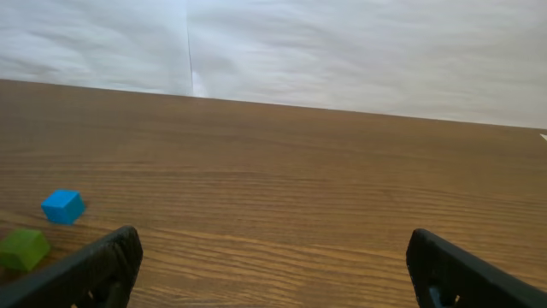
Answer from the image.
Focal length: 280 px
**Question:** If the camera rolled a half turn around its lens axis, which side of the image would the blue cube seen at (62,206) be on, right or left?
1. right
2. left
**Answer:** 1

**Question:** Which half, top or bottom, does the blue cube seen at (62,206) occupy after the frame is given a three-quarter turn anticlockwise?
1. top
2. bottom
**Answer:** 1

